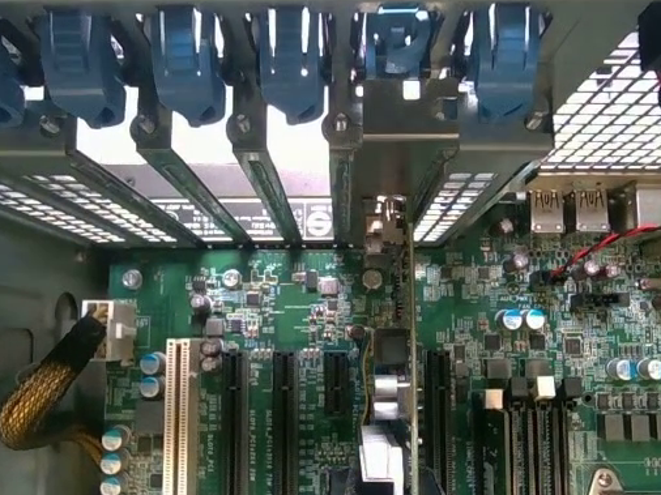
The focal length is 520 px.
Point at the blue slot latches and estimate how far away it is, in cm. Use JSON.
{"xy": [192, 64], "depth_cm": 9.3}
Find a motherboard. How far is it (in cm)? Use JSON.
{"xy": [656, 312], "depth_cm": 21.4}
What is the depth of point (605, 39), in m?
0.100
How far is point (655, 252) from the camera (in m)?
0.209
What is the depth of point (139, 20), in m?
0.094
